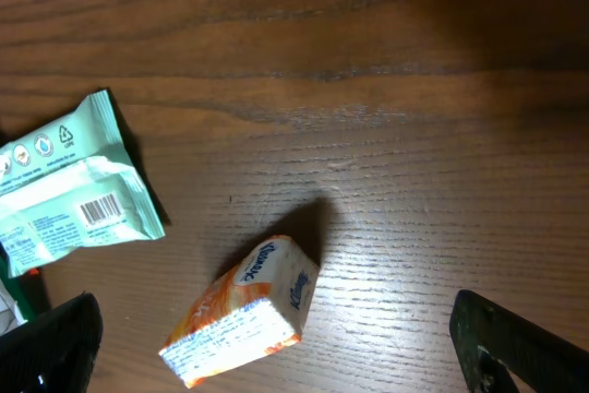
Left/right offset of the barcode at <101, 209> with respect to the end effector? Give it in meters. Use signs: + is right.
-0.096
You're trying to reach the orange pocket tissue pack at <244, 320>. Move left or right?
left
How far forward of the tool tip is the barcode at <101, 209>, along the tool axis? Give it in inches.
4.2
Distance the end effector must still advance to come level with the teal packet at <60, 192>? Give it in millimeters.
113
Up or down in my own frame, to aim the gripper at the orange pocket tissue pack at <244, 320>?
down
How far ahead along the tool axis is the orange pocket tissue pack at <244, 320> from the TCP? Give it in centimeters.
3.6
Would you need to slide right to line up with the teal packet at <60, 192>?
No.
